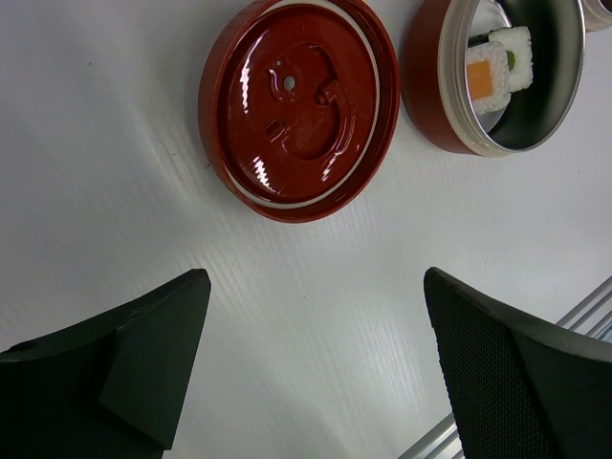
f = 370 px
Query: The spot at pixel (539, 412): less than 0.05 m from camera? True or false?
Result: False.
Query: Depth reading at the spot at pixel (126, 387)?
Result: About 0.087 m from the camera.
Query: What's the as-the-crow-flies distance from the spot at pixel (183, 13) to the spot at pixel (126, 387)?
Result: Estimated: 0.171 m.
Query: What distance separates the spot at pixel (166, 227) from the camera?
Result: About 0.198 m from the camera.
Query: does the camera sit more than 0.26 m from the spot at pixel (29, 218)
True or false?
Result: False.
